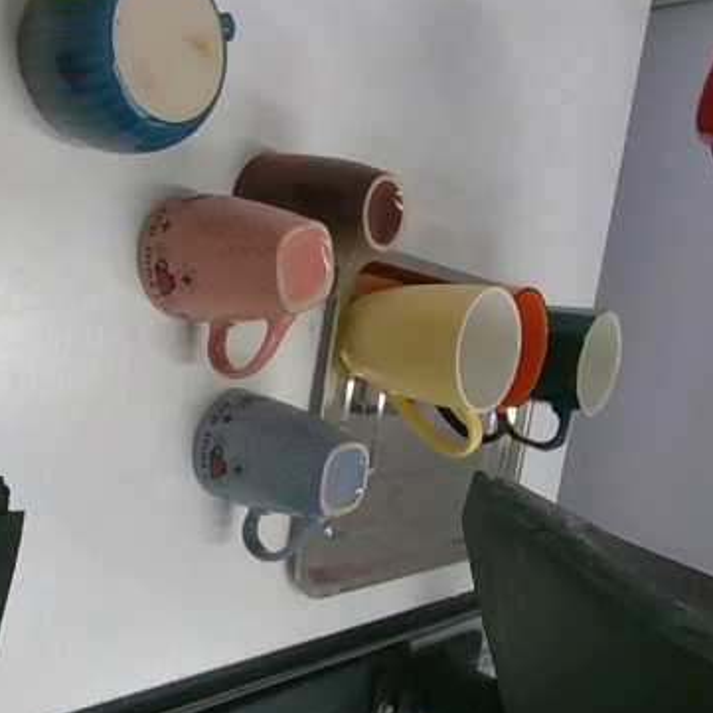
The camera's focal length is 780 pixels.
A crop window is centered on the brown mug seen at <352, 196>. To re-center it on the pink flowered mug seen at <226, 259>, which way should it slide, left or right?

Left

Would sliding the brown mug seen at <352, 196> a little leftward in the image bring it nearer to the pink flowered mug seen at <226, 259>?

Yes

